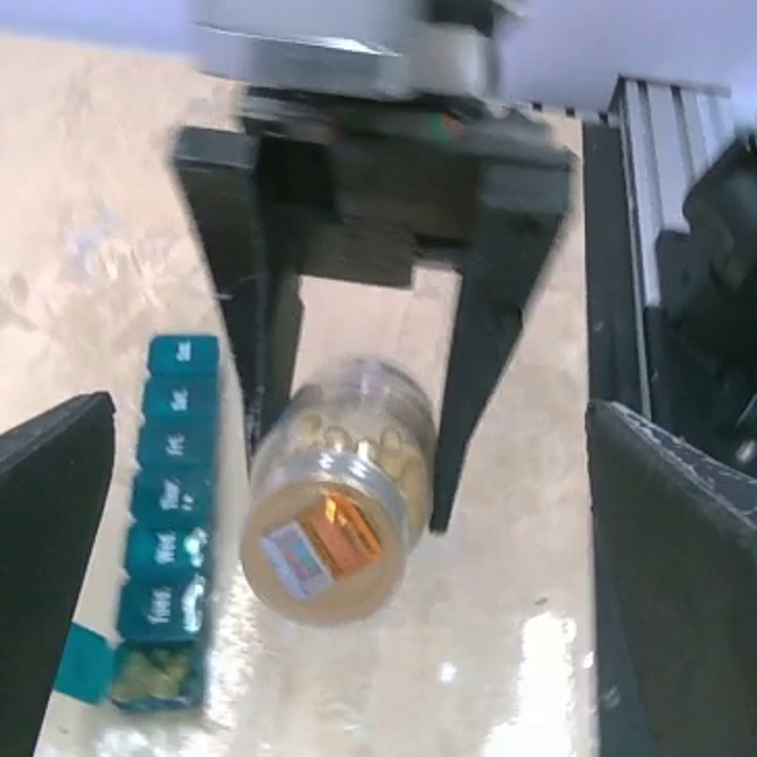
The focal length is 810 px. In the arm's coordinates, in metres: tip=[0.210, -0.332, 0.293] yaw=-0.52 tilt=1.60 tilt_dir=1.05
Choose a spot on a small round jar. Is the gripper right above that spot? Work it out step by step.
Small round jar: pixel (343, 465)
Where the gripper would land: (350, 543)
Offset right in the picture: about -0.002 m
Offset up in the picture: about 0.017 m
Picture right, in the arm's axes = (cos(yaw), sin(yaw)) = (cos(-0.52), sin(-0.52)) = (0.868, -0.497)
Picture up, in the arm's axes = (-sin(yaw), cos(yaw)) = (0.497, 0.868)
Move = offset right * picture right + offset up * picture up = -0.002 * (0.868, -0.497) + 0.017 * (0.497, 0.868) = (0.007, 0.016) m
Target = tip + move = (0.210, -0.332) + (0.007, 0.016) = (0.217, -0.316) m
Length of the move = sqrt(0.007^2 + 0.016^2) = 0.017 m
Lined up (within 0.02 m)? 0.017 < 0.02, so yes
